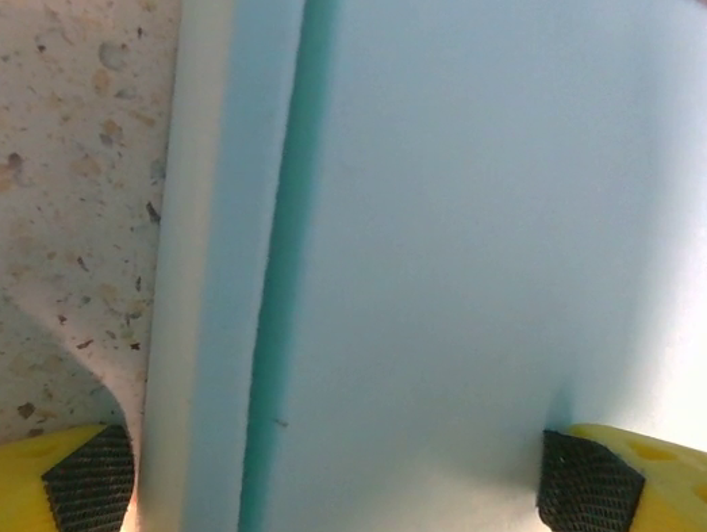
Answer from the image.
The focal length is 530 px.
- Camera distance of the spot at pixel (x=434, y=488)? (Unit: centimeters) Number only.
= 9.4
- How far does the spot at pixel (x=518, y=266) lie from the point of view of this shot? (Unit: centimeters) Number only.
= 9.5
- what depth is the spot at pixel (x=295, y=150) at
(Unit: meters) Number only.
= 0.073
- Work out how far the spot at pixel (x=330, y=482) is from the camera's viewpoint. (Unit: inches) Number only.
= 3.3
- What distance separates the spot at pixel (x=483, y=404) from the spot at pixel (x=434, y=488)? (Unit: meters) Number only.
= 0.017
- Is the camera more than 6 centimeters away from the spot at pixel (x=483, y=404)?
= yes
